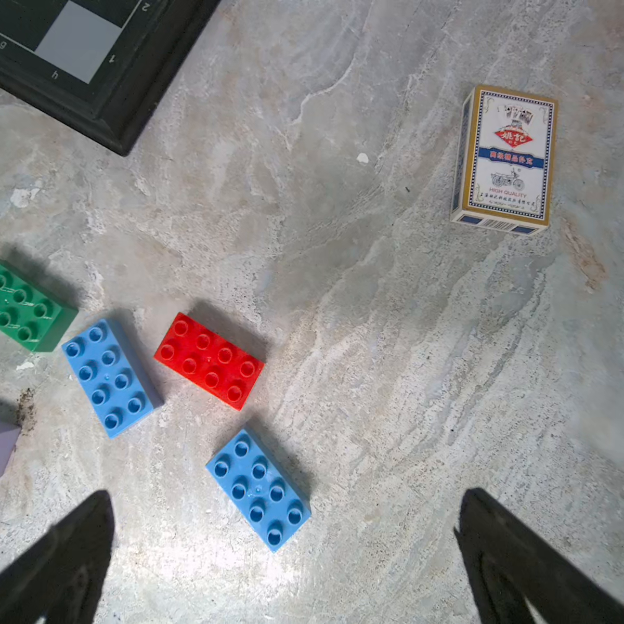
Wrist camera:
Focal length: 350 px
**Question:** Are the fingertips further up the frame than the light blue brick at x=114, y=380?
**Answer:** No.

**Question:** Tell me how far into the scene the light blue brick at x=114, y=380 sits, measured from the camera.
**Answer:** 21.2 centimetres.

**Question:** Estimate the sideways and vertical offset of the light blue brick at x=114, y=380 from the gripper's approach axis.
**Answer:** Left 10.3 centimetres, down 4.3 centimetres.

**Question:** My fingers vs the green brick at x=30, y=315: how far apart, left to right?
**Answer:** Left 16.0 centimetres.

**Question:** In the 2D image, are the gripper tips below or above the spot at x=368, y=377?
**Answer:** Below.

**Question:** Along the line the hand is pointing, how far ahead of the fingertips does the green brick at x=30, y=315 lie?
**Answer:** 13.2 centimetres.

